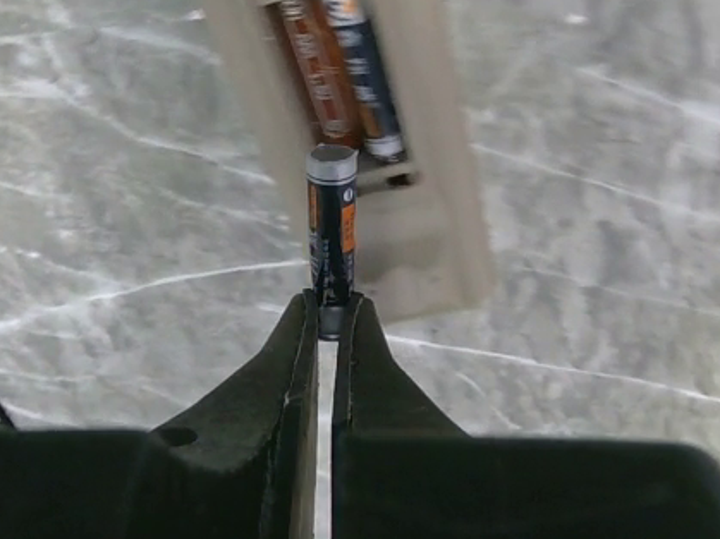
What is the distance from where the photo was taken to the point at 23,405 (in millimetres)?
252

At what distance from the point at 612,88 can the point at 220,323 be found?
139 millimetres

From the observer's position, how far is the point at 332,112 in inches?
5.86

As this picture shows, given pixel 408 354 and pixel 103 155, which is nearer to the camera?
pixel 103 155

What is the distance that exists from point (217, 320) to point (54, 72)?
0.307 feet

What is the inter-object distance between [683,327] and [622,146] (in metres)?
0.084

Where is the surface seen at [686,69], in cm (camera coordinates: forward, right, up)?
(16.6, 8.2, 5.0)

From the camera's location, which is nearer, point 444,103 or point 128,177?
point 444,103

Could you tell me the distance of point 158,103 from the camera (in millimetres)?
168

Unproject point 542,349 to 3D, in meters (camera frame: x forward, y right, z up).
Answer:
(0.238, 0.064, -0.028)

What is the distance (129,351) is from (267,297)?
55mm

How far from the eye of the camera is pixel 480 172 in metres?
0.186

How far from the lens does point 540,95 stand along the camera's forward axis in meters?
0.170

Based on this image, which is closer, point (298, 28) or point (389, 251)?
point (298, 28)

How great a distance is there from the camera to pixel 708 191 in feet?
0.632

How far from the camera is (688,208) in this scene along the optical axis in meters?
0.197

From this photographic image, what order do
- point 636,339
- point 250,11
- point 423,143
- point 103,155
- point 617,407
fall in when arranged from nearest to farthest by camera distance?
point 250,11 < point 423,143 < point 103,155 < point 636,339 < point 617,407

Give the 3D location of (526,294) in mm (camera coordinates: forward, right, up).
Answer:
(219, 54, -8)

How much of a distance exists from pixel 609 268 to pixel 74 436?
0.658 ft

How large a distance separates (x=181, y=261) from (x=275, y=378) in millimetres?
117

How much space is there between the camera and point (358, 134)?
15.4 cm

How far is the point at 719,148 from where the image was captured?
7.19 inches

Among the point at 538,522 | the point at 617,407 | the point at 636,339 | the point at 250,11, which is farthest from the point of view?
the point at 617,407
